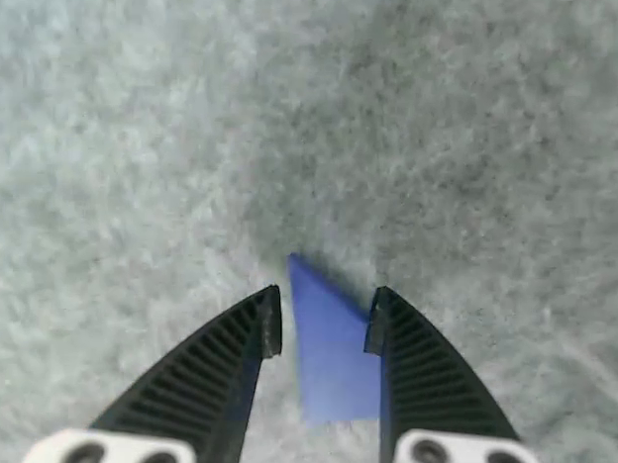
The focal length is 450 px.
how far is it the point at column 555, row 297 to the point at column 579, row 42
In millimetres, please. No need to be exact.
=> Roughly 65 millimeters.
How far back from the lens is the point at column 101, row 205, in millimetres? No need to be exact.
=> Roughly 139 millimeters.
Tell me if the point at column 586, row 66 is beyond 60 millimeters from the camera.
=> Yes.
